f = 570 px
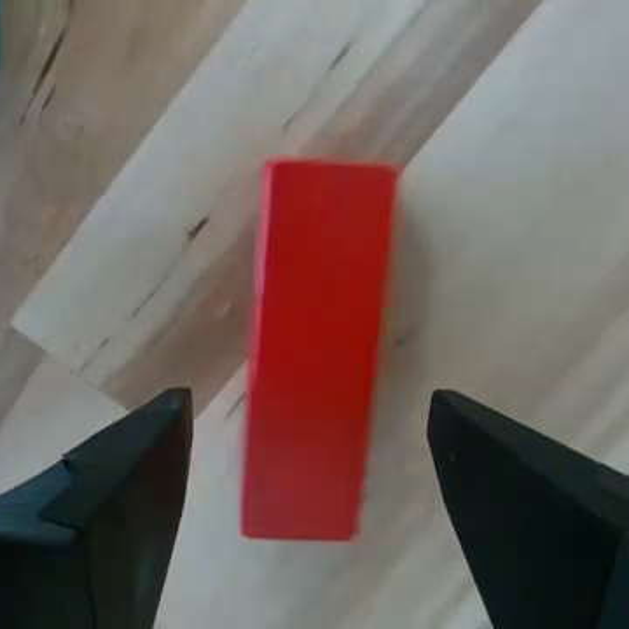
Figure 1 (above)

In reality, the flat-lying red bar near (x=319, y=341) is 2.4cm wide.
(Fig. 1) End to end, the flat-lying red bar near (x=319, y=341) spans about 7.3cm.
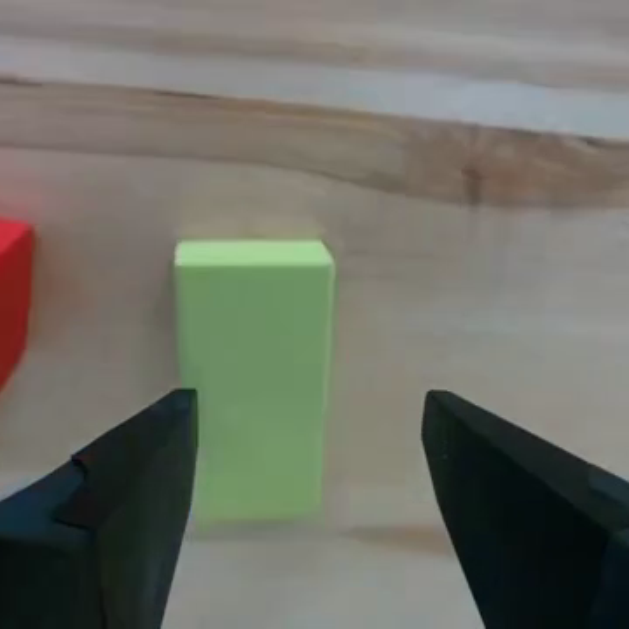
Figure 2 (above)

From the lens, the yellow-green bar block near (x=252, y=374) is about 11.2cm away.
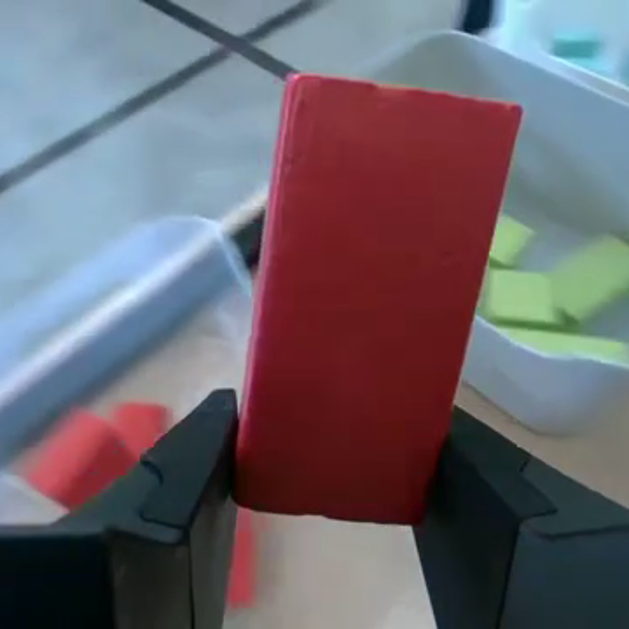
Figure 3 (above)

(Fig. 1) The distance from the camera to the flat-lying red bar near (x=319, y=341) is 10.5cm.
